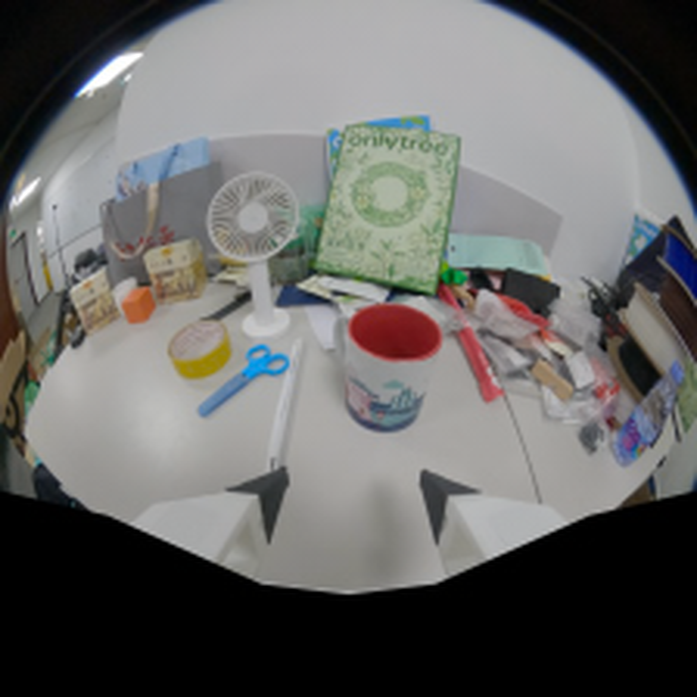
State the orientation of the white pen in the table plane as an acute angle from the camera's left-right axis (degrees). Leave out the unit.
88
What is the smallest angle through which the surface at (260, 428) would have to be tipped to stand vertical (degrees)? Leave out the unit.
90
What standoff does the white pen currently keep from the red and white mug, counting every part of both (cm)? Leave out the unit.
4.6
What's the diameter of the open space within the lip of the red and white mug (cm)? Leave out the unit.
7.6
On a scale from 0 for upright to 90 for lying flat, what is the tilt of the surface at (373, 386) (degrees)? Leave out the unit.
1
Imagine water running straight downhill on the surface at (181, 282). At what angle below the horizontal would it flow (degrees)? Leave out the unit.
88
